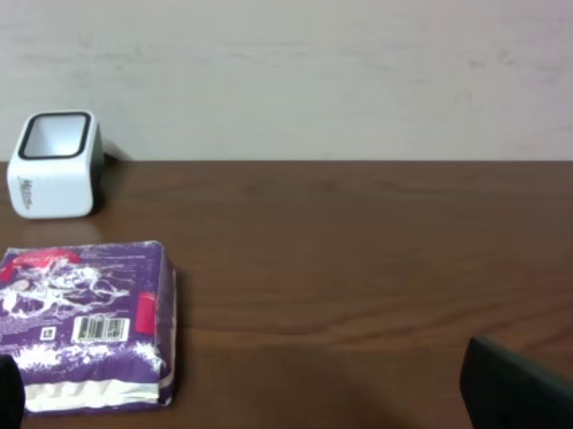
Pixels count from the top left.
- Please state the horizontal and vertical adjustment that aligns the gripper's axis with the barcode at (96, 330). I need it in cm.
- You'd move 8.0 cm left and 8.8 cm down.
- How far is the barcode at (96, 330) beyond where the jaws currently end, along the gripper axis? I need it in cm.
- 13.4 cm from the fingertips.
